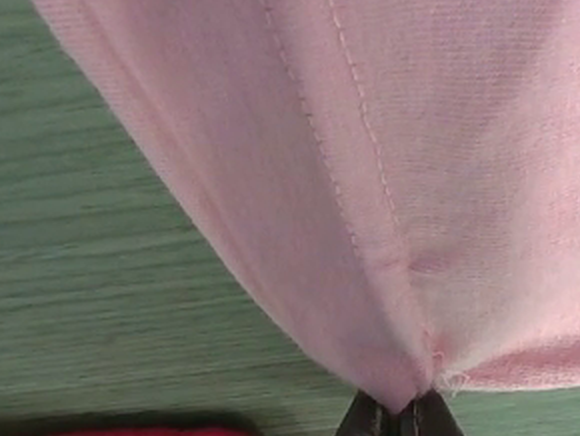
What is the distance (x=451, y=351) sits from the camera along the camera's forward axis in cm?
13.1

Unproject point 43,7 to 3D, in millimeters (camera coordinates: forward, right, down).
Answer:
(86, -24, -21)

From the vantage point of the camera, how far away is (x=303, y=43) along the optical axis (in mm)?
86

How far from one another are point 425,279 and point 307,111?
3.6 centimetres

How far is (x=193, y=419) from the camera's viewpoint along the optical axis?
15.7cm

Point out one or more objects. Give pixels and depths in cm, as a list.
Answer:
- cloth (577,89): 8.8 cm

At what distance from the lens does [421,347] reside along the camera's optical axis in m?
0.129

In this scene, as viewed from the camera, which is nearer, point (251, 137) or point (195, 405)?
point (251, 137)

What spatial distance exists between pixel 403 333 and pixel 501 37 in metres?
0.057

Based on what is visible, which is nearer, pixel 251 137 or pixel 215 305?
pixel 251 137

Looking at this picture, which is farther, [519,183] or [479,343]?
[479,343]

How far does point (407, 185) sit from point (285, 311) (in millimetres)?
35

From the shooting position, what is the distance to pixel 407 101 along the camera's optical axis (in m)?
0.091

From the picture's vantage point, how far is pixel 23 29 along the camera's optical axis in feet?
0.290

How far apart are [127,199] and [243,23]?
33 millimetres

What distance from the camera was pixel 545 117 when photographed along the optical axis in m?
0.091

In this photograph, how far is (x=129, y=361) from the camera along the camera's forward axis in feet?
0.461

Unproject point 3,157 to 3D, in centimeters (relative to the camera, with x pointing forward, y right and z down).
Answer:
(10.3, -3.4, -0.7)
